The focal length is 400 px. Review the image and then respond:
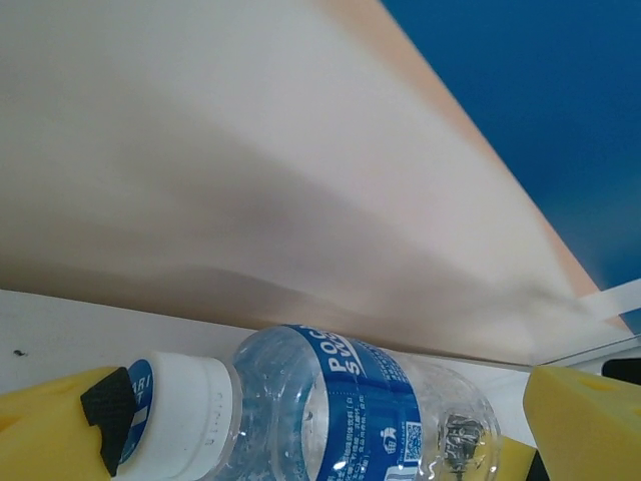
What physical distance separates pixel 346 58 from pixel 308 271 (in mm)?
90

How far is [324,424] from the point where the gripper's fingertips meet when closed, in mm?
27

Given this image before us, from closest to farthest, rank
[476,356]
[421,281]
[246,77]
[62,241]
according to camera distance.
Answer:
[246,77] < [62,241] < [421,281] < [476,356]

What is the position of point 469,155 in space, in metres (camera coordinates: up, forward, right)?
(0.024, 0.110, 0.041)

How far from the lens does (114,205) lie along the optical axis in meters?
0.10

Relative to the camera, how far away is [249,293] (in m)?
0.16

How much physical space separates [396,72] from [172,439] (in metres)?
0.10

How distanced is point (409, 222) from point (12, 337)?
12.4 centimetres

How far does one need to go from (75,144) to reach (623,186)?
17.3 centimetres

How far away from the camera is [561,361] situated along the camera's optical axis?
588mm

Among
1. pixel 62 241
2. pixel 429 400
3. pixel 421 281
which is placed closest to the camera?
pixel 62 241

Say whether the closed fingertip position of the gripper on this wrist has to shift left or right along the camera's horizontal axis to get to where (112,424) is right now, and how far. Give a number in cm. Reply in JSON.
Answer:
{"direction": "left", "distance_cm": 4.8}

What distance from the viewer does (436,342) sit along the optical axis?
296mm

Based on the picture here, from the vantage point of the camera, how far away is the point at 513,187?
0.422 ft

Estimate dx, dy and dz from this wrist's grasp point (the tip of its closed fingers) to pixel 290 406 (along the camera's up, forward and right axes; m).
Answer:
(-0.014, 0.022, -0.010)

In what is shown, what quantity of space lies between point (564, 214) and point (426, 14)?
0.12m

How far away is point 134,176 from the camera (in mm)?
92

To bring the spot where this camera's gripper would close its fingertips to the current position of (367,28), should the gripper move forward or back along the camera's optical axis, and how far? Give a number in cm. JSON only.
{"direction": "back", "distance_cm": 2.2}

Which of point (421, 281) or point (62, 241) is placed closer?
point (62, 241)

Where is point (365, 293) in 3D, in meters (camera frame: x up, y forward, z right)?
(-0.025, 0.183, 0.020)

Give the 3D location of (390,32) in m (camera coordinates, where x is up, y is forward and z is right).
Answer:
(0.039, 0.073, 0.013)

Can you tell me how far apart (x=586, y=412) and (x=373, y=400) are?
0.06m

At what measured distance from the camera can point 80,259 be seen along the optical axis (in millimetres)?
115

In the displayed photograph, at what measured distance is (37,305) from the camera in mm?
117

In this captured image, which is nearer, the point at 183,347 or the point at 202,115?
the point at 202,115

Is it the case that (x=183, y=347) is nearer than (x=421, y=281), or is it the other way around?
(x=183, y=347)

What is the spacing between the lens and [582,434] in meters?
0.07
